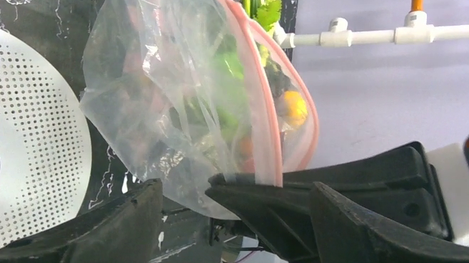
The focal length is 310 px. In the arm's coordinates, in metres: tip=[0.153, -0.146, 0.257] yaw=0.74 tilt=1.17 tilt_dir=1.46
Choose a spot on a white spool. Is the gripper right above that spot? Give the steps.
White spool: pixel (13, 132)
Spot straight below the gripper: (31, 147)
Error right in the picture ≈ -0.010 m
Error up in the picture ≈ 0.012 m
Picture right, in the arm's axes = (cos(yaw), sin(yaw)) = (cos(0.74), sin(0.74)) = (0.738, 0.674)
Picture up, in the arm's axes = (-sin(yaw), cos(yaw)) = (-0.674, 0.738)
Move = error right × picture right + error up × picture up = -0.010 × (0.738, 0.674) + 0.012 × (-0.674, 0.738) = (-0.015, 0.002) m
Target = tip + move = (0.153, -0.146) + (-0.015, 0.002) = (0.138, -0.144) m
Distance to move = √((-0.015)² + 0.002²) = 0.015 m
Lined up (within 0.02 m)? 0.015 < 0.02, so yes
